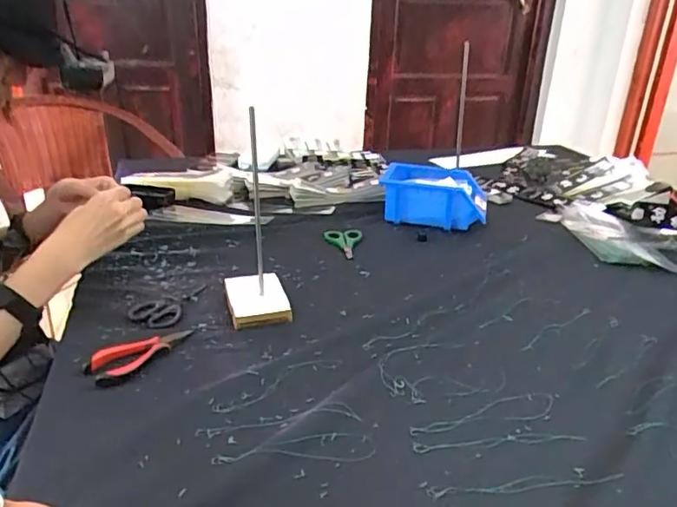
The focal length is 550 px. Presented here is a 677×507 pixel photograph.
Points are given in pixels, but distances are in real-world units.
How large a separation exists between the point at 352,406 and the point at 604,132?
244.4cm

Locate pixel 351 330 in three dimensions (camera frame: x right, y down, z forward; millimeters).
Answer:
(15, 90, 643)

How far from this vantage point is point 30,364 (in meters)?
0.768

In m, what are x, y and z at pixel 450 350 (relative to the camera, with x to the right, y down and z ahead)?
(0.127, 0.109, 0.616)

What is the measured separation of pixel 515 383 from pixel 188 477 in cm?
33.3

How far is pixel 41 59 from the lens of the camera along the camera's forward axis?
25.96 inches

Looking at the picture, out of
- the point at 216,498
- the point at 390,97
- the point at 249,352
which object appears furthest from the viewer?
the point at 390,97

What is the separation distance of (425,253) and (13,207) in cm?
112.7

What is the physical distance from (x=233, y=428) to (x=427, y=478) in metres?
0.177

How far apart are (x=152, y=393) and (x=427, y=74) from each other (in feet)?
6.372

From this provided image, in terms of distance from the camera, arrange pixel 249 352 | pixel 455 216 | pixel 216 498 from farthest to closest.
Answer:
1. pixel 455 216
2. pixel 249 352
3. pixel 216 498

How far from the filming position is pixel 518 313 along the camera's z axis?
0.695 meters

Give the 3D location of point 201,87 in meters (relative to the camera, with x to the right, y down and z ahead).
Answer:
(-0.612, -0.744, 2.447)

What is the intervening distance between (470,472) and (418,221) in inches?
21.25

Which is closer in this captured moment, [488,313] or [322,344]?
[322,344]

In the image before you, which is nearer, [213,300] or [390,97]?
[213,300]

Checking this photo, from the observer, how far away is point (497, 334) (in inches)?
25.77

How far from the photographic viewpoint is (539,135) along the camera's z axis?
2.464 meters

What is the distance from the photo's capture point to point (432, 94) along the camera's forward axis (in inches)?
89.32

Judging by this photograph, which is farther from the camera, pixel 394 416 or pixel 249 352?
pixel 249 352

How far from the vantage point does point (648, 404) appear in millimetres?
535

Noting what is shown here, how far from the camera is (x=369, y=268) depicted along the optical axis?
80.0cm

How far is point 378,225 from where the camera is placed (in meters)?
0.948
